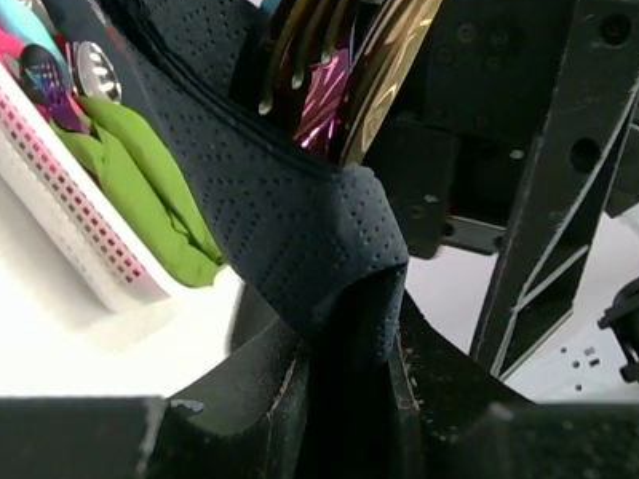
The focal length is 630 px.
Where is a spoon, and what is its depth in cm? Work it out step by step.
Location: (95, 77)
Endpoints: (74, 80), (112, 65)
Span in pixels = √((112 - 74)² + (80 - 65)²) = 41 px
Real span ≈ 3.7 cm
Distance from the camera = focal length · real span / span in pixels = 630 · 3.7 / 41 = 56.9 cm
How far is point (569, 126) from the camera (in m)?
0.17
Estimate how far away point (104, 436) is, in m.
0.03
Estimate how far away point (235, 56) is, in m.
0.10
